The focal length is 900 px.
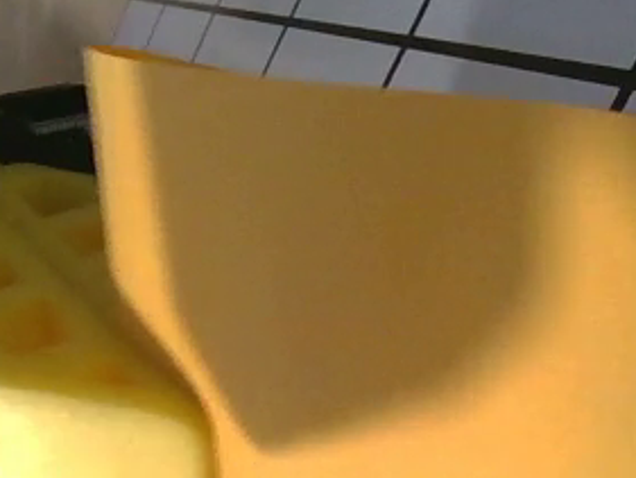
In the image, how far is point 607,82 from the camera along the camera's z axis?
19.1 cm

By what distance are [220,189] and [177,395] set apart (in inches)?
1.15

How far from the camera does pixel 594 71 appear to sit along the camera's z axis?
0.196 m

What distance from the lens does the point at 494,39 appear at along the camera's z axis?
23.4cm

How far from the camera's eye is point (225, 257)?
0.100 metres

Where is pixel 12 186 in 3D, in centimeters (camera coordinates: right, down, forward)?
(-4.8, -0.8, 14.5)

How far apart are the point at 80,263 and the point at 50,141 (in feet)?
0.133

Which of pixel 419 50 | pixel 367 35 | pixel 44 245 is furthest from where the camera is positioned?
pixel 367 35

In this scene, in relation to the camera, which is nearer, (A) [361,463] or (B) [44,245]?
(A) [361,463]

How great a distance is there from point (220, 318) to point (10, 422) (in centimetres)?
3.1

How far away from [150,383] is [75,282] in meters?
0.023

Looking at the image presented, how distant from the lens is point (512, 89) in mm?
218

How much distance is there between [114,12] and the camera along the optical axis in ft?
2.119

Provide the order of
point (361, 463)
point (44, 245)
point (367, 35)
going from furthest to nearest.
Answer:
point (367, 35) → point (44, 245) → point (361, 463)

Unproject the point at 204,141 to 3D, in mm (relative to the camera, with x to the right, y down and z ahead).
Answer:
(-12, -10, 98)

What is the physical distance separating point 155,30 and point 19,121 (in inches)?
15.37

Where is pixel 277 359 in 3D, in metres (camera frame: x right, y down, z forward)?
(-0.004, 0.013, 0.098)

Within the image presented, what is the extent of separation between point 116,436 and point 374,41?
205mm

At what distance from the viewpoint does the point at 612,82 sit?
19.0cm

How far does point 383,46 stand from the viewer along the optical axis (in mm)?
286

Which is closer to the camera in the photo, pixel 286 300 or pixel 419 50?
pixel 286 300

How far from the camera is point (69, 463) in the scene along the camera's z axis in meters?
0.112

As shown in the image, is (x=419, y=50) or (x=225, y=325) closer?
(x=225, y=325)
